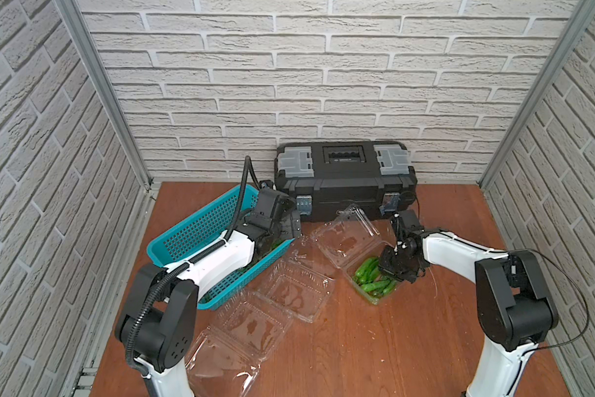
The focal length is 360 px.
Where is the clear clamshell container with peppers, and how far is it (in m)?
(230, 351), 0.834 m
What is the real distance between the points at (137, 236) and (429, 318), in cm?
88.9
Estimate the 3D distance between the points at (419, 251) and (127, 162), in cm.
94.4
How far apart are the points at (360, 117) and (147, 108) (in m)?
0.639
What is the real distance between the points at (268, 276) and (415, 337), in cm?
40.6
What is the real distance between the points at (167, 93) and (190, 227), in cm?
39.3
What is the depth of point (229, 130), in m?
1.122
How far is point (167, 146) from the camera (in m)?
1.170
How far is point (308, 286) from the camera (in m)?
0.977
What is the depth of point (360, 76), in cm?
98.0
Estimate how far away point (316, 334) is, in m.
0.900
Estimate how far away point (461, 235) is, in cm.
110.3
